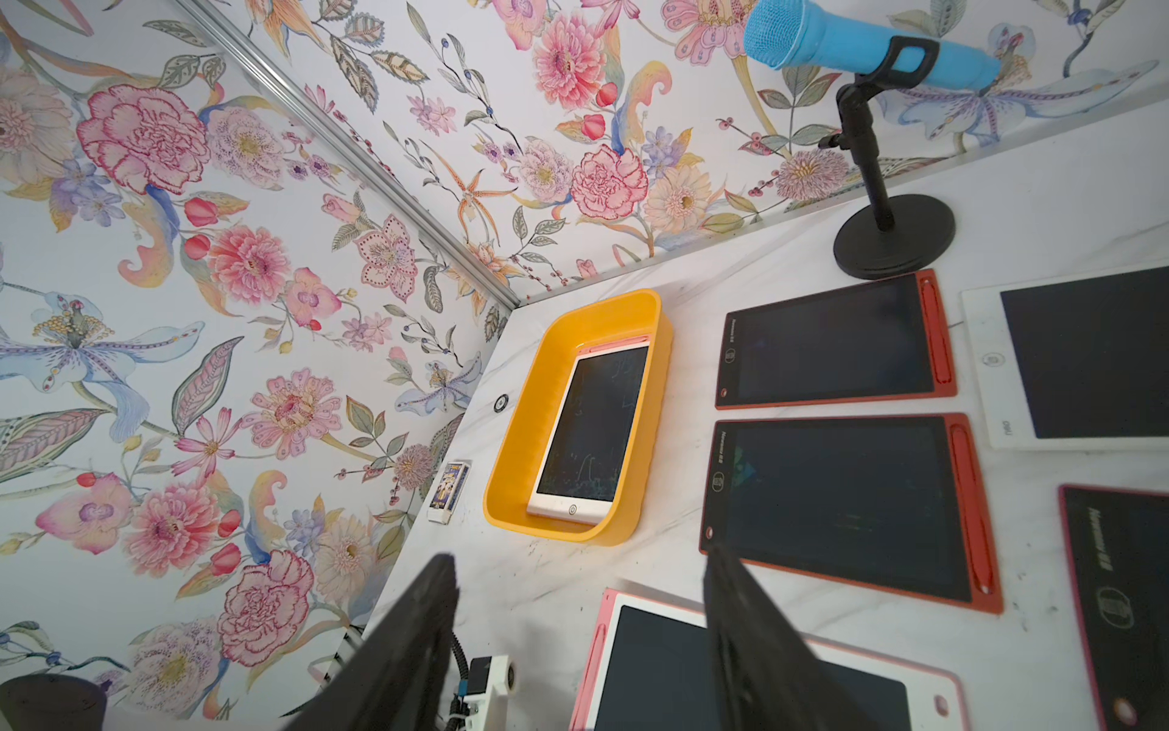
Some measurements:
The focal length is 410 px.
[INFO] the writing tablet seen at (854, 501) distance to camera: 0.367 m
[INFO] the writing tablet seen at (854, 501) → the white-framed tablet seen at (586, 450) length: 0.335 m
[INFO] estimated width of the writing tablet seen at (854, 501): 0.143 m
